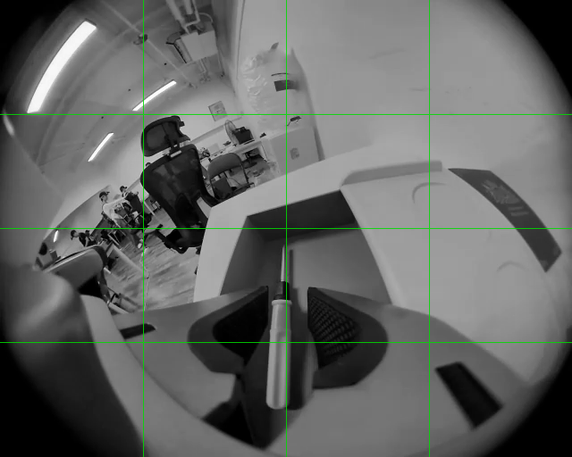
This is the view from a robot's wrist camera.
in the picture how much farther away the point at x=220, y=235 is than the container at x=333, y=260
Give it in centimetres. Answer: 11.1 centimetres.
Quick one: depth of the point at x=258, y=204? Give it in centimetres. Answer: 31.4 centimetres.
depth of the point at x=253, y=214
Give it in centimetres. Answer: 17.1 centimetres.
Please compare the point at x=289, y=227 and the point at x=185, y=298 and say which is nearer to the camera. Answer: The point at x=289, y=227.
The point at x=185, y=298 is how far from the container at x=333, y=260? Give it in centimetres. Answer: 159.3 centimetres.
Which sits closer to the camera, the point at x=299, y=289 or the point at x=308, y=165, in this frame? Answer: The point at x=299, y=289.
